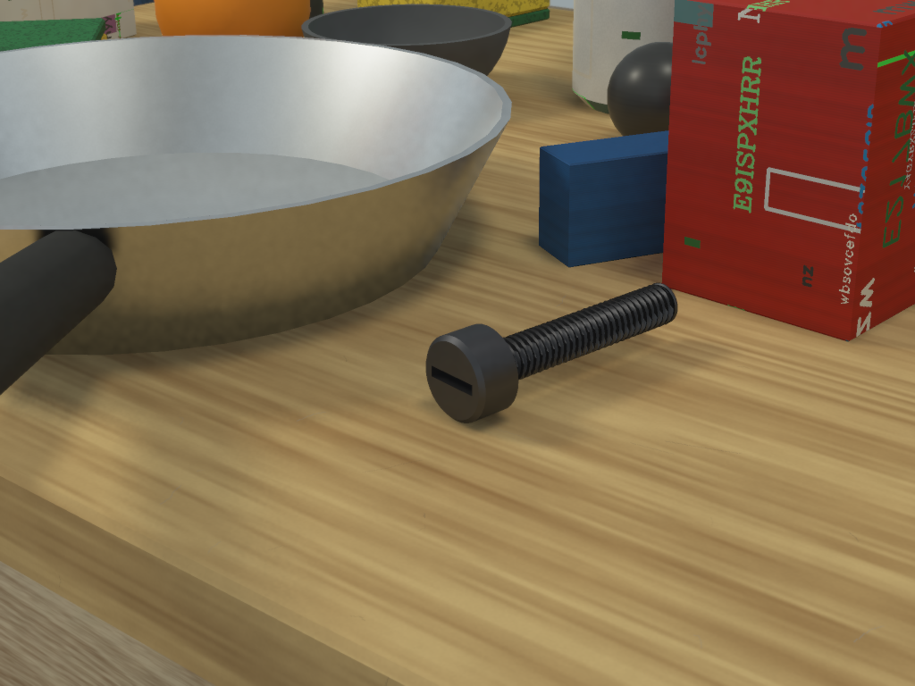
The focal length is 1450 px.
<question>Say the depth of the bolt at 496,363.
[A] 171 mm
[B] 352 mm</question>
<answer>B</answer>
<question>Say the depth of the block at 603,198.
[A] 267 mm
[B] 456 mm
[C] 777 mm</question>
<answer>B</answer>
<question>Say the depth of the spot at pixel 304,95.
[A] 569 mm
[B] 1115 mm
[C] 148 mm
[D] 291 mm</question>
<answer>A</answer>
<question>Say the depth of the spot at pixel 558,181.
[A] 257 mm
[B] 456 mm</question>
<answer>B</answer>
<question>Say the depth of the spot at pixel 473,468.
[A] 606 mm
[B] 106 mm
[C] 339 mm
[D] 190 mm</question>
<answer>C</answer>
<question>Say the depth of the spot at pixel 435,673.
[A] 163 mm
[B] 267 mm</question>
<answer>B</answer>
